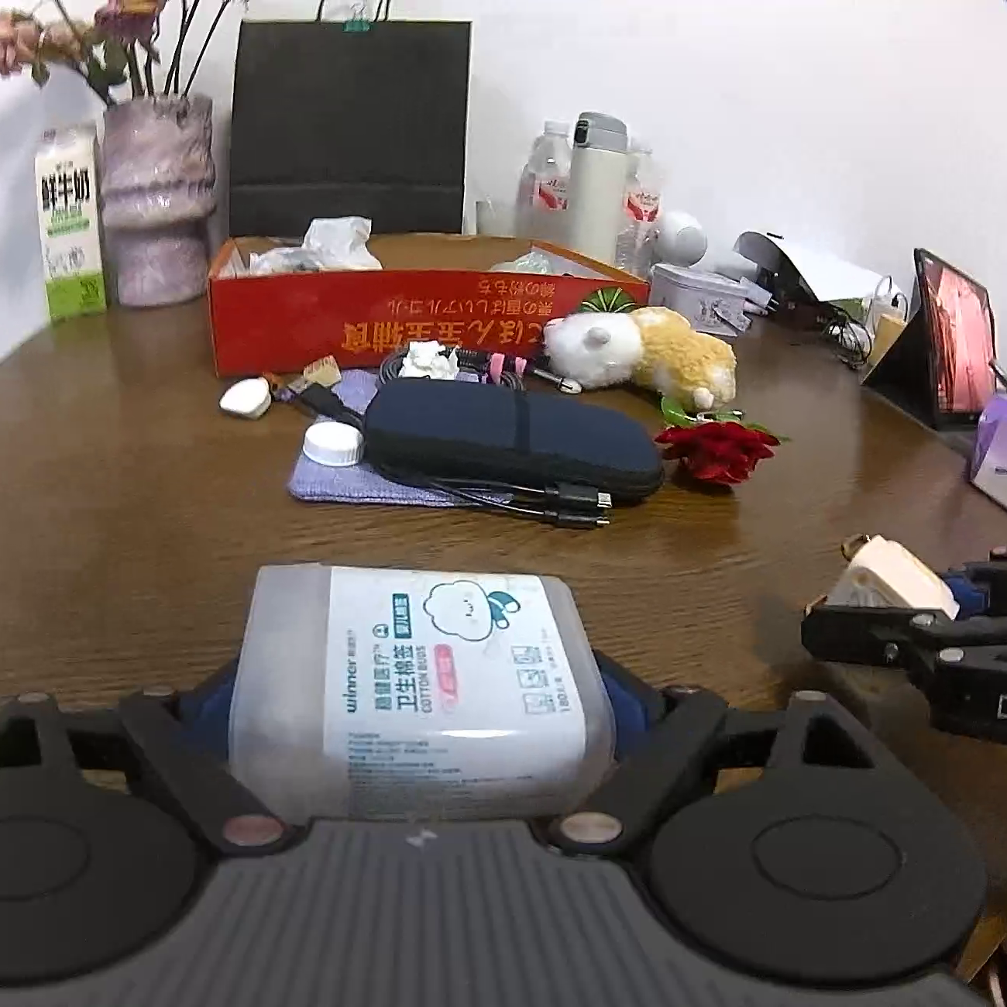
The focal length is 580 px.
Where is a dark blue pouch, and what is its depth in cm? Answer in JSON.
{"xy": [515, 438], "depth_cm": 24.6}
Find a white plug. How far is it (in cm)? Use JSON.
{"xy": [245, 400], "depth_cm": 31.3}
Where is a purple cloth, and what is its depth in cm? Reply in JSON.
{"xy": [345, 481], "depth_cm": 25.4}
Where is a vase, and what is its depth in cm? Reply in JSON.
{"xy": [159, 202], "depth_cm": 48.3}
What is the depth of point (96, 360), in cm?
41.0
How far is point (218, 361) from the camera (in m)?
0.356
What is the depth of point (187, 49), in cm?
46.8
